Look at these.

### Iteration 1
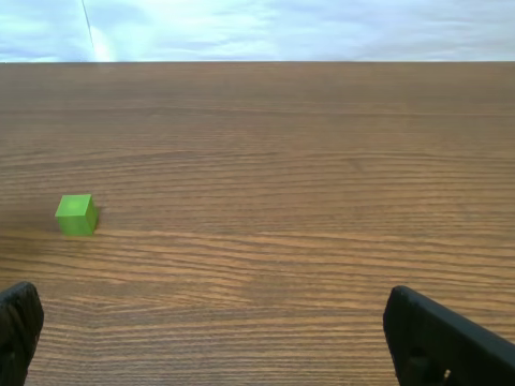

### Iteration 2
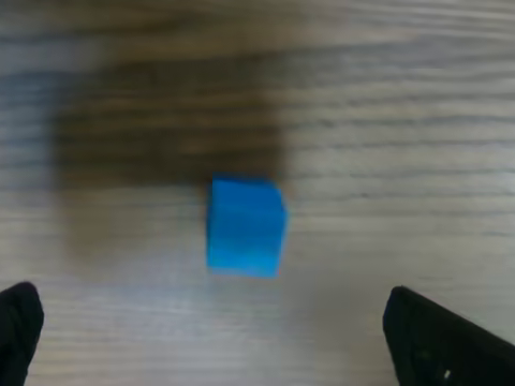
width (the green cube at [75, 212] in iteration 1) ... 3.7 cm
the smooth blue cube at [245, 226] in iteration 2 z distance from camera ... 12.5 cm
